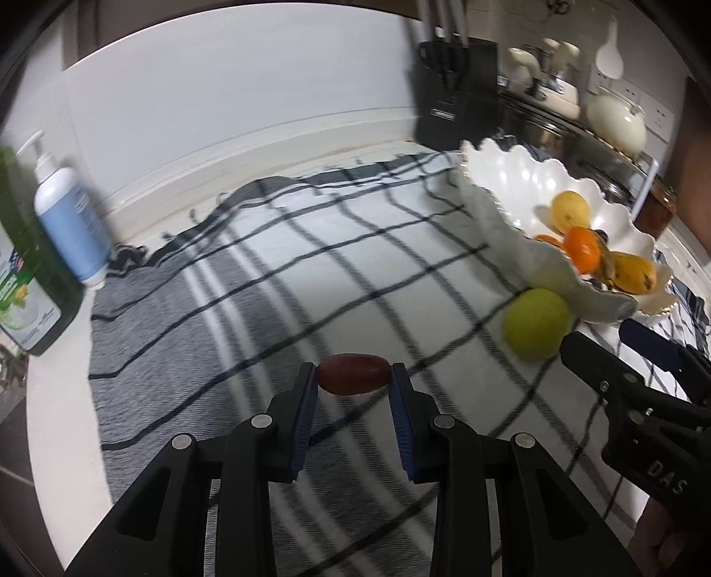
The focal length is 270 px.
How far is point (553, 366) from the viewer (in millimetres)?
156

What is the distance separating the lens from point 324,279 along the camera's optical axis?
0.206m

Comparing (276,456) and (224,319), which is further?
(224,319)

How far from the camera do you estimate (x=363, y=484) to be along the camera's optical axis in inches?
4.62

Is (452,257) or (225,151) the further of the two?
(225,151)

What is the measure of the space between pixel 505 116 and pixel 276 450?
0.676 metres

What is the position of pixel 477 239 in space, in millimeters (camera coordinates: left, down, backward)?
(-122, -62, -244)

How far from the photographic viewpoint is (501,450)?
0.063 m

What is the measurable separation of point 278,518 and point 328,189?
11.75 inches

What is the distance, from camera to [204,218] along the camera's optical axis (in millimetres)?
265

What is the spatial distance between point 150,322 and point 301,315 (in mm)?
126

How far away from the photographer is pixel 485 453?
63mm

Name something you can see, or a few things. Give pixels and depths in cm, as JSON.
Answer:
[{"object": "small dark red grape", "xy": [353, 374], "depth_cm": 11.2}, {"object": "checked cloth", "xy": [267, 275], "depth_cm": 20.8}]

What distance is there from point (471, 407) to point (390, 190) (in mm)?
241

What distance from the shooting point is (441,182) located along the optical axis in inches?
11.97

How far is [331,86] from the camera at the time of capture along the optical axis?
0.996ft

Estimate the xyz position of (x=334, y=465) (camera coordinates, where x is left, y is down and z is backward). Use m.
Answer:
(0.009, 0.085, -0.124)

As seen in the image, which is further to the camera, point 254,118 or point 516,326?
point 254,118
